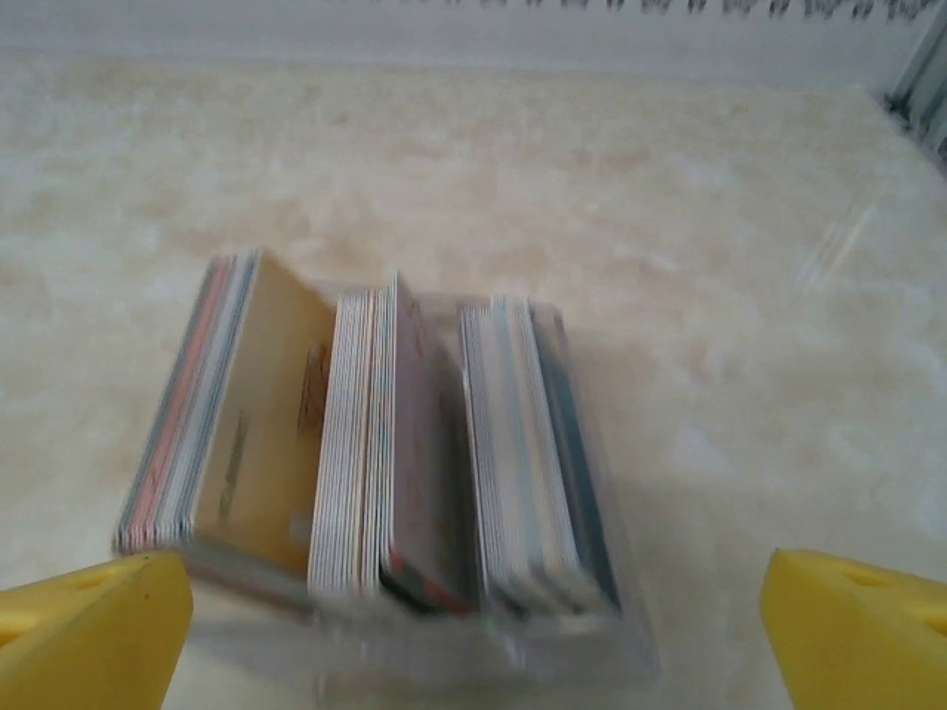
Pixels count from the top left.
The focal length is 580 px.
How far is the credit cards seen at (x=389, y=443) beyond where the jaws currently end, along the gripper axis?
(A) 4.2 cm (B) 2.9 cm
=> (A)
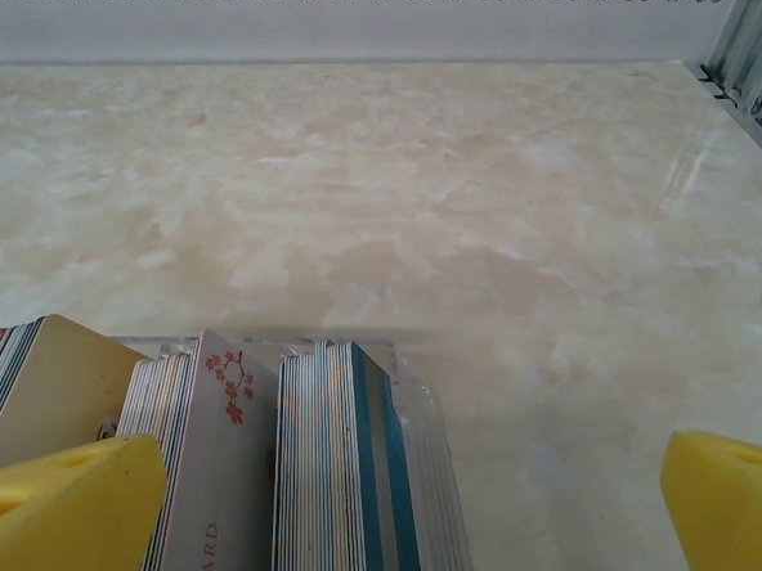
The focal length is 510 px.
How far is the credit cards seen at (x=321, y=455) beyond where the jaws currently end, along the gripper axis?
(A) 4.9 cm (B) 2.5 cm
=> (B)
